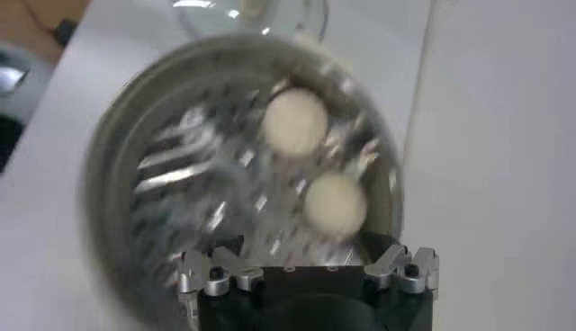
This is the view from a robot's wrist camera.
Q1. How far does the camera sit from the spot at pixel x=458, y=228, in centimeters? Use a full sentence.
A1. Along the camera's viewing axis, the spot at pixel x=458, y=228 is 46 cm out.

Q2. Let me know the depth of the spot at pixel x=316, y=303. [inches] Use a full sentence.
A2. The distance from the camera to the spot at pixel x=316, y=303 is 5 in.

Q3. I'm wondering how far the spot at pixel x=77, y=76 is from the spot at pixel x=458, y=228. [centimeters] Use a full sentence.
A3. The straight-line distance between the spot at pixel x=458, y=228 and the spot at pixel x=77, y=76 is 61 cm.

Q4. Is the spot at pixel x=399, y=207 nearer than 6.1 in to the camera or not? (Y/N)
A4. N

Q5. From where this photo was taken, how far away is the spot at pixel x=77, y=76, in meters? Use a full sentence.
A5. From where the picture was taken, the spot at pixel x=77, y=76 is about 0.42 m away.

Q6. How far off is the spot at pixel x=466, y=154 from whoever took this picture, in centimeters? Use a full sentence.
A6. Relative to the camera, the spot at pixel x=466, y=154 sits at a depth of 49 cm.

